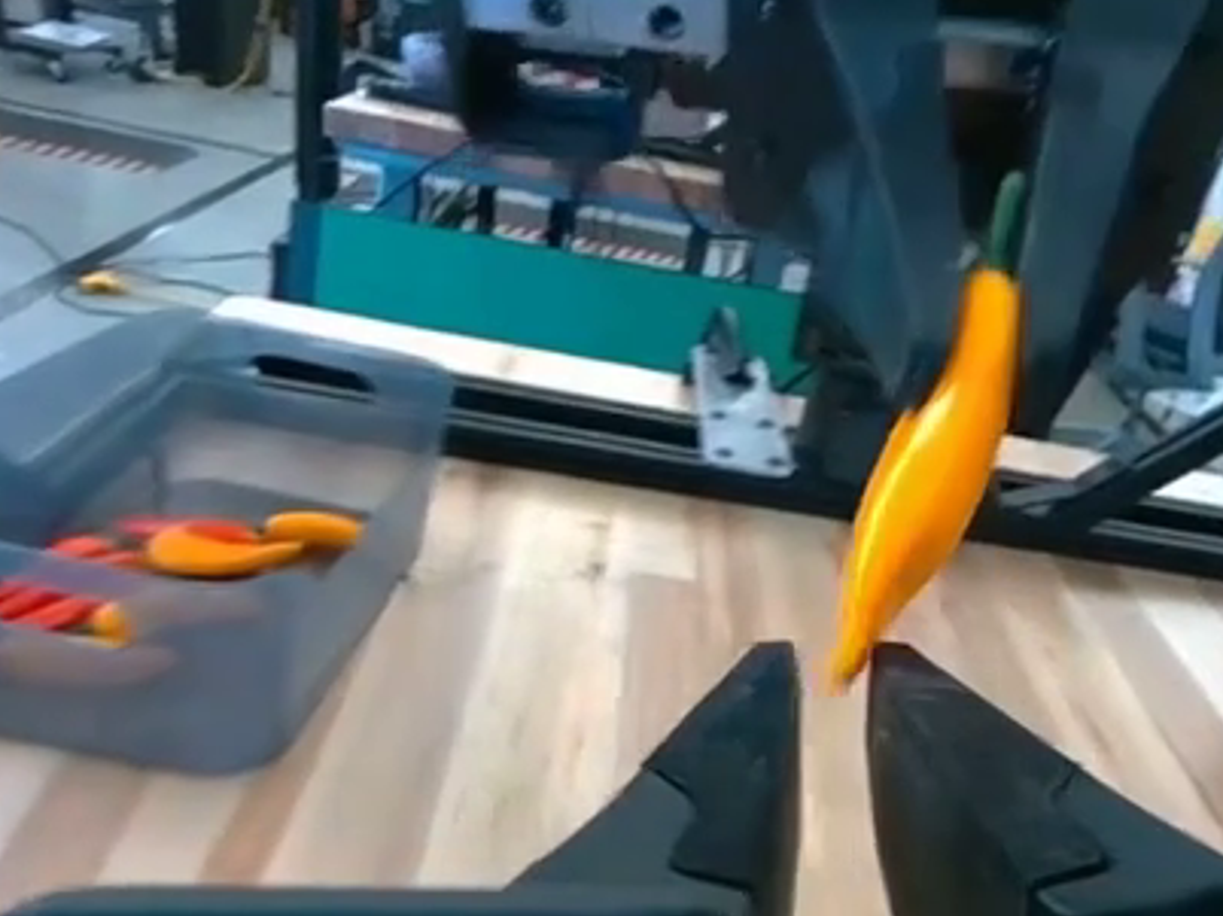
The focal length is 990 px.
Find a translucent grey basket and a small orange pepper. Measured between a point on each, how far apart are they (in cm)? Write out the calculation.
Translucent grey basket: at (229, 625), depth ~ 30.1 cm
Small orange pepper: at (923, 467), depth ~ 10.7 cm
Gap in the image plane ~ 18.3 cm
Depth gap = 30.1 - 10.7 = 19.4 cm
Distance = sqrt(gap in the image plane**2 + depth gap**2) = sqrt(18.3**2 + 19.4**2) = 26.7 cm
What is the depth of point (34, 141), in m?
3.705
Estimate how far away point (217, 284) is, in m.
2.943
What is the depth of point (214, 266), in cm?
306.5
